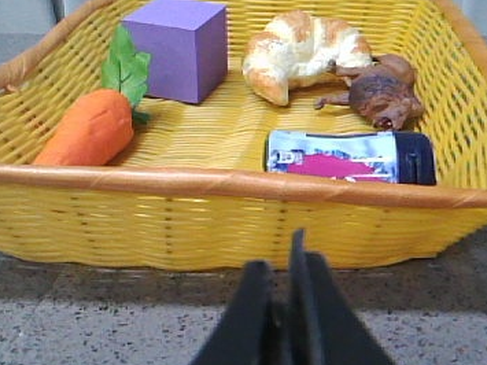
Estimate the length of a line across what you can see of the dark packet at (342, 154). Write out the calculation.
True size ≈ 7.8 cm
Edge pixels: (265, 151), (435, 159)
Size in pixels = √((435 - 265)² + (159 - 151)²) = 170 px
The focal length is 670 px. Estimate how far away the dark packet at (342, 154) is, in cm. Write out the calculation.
Depth = focal length × true size / size in pixels = 670 × 7.8 / 170 = 30.7 cm
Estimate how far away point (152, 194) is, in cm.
25.8
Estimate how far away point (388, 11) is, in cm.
60.0
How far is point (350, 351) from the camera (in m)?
0.08
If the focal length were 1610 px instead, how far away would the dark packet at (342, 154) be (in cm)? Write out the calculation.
Depth = focal length × true size / size in pixels = 1610 × 7.8 / 170 = 73.9 cm
